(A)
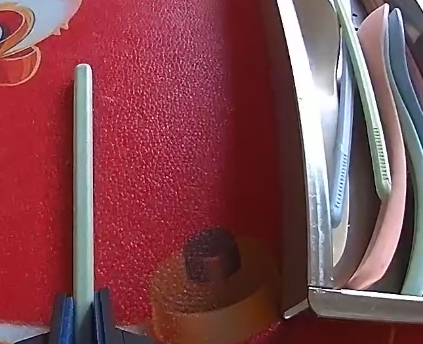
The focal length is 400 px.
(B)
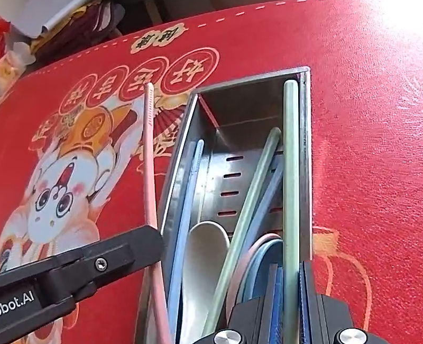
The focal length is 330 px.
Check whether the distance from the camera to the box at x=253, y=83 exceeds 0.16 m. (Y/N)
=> Y
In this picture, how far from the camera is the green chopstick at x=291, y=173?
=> roughly 0.148 m
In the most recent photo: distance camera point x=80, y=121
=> roughly 0.415 m
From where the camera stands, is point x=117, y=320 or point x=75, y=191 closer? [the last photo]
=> point x=117, y=320
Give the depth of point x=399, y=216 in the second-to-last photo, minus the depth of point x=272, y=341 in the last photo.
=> 0.062 m
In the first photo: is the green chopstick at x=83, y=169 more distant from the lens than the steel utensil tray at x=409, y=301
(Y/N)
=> Y
